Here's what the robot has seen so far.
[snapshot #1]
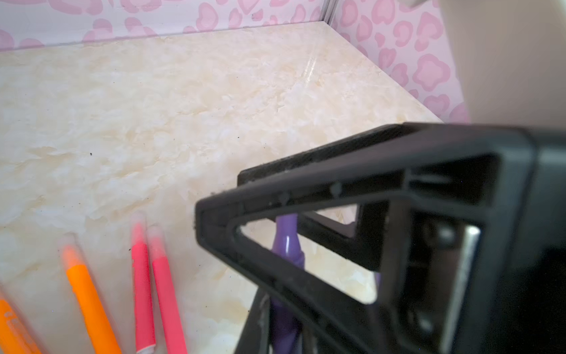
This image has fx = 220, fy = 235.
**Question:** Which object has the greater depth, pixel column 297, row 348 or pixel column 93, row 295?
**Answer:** pixel column 93, row 295

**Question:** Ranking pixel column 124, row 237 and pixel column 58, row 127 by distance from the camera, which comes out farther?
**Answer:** pixel column 58, row 127

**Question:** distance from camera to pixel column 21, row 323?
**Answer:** 7.9in

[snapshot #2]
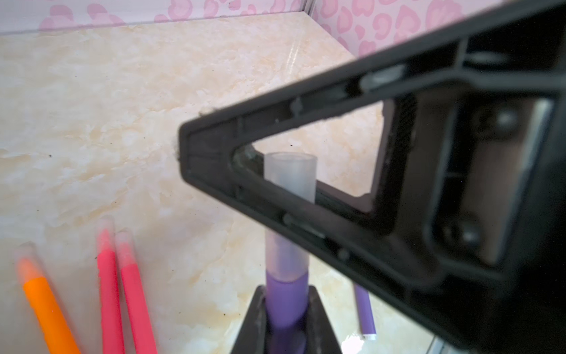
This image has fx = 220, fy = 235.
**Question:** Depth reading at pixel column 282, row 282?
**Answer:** 2.8in

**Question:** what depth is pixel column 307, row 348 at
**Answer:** 2.5in

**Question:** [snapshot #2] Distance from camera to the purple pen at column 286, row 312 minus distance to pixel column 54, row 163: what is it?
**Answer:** -8.1in

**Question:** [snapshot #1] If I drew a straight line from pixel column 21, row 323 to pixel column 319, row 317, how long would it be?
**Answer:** 11.3in

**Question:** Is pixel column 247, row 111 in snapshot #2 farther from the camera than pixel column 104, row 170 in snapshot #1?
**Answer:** no

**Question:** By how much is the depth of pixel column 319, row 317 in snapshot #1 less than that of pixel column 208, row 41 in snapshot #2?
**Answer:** 16.6in

